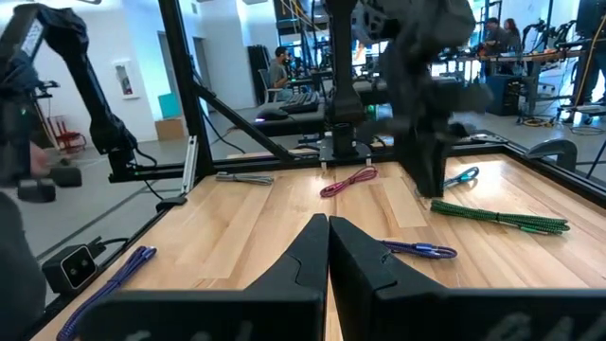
1. For this image, determine the depth of the point at [96, 284].
15.9 inches
2. I'd like to know how much farther the point at [346, 37] is than the point at [517, 262] from where the camera is.
10.5 inches
3. Is the point at [570, 222] nearer the camera than the point at [601, 170], or is it the reverse?
the point at [570, 222]
4. Is distance camera to the point at [203, 278] smaller than 10 inches?
no
